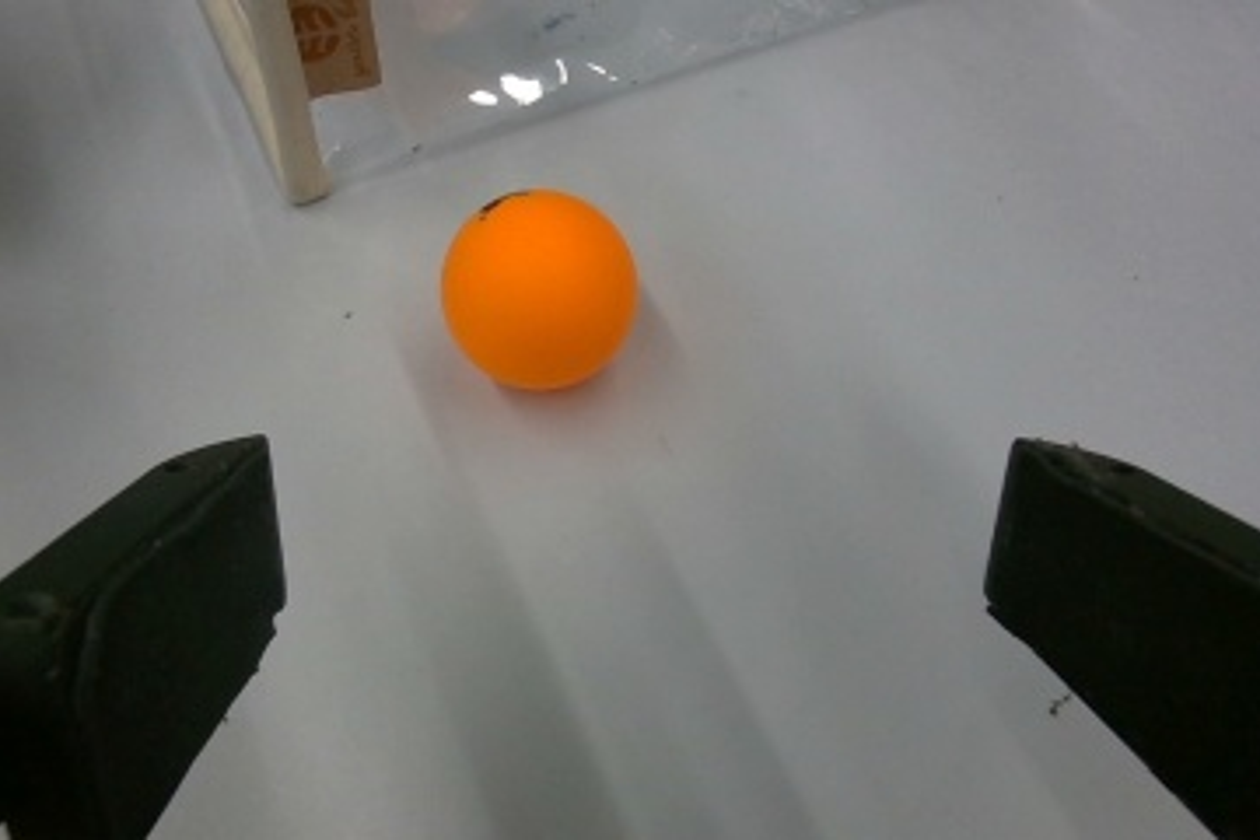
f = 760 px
the orange ball span across:
1.5 inches
depth to the orange ball:
5.5 inches
